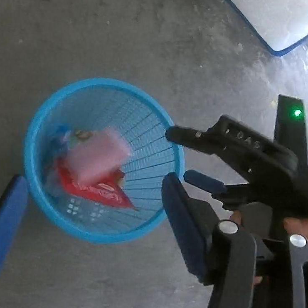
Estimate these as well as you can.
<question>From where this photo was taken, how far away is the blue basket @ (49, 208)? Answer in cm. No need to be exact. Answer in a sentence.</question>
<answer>The depth of the blue basket @ (49, 208) is 32 cm.</answer>
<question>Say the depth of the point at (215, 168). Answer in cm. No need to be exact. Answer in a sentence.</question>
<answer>The distance from the camera to the point at (215, 168) is 76 cm.</answer>
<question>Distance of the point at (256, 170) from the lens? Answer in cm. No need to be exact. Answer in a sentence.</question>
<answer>In this image, the depth of the point at (256, 170) is roughly 21 cm.</answer>
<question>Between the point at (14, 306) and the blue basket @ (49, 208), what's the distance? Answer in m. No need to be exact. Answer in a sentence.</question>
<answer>The vector from the point at (14, 306) to the blue basket @ (49, 208) has a length of 0.34 m.</answer>
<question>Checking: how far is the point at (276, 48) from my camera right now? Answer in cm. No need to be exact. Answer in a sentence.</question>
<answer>From the viewpoint of this photo, the point at (276, 48) is 108 cm away.</answer>
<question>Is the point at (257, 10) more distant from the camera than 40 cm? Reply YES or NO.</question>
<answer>YES</answer>
